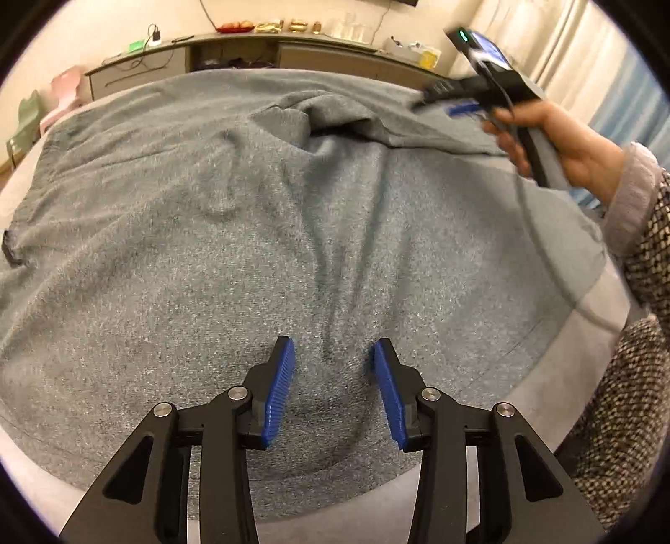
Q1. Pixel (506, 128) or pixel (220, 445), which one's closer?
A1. Pixel (220, 445)

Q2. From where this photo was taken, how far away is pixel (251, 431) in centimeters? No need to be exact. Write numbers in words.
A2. Six centimetres

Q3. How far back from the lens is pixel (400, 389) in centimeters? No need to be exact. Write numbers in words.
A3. Eight centimetres

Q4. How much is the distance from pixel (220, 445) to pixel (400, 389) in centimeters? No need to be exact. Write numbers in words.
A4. Six centimetres

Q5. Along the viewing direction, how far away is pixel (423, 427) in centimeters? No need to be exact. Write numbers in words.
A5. Seven centimetres

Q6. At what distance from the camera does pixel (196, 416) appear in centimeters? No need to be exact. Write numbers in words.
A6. Seven centimetres

